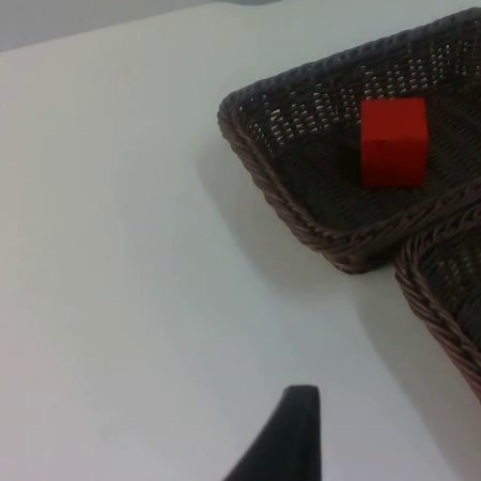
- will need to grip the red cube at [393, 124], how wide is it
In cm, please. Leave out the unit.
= 4.9
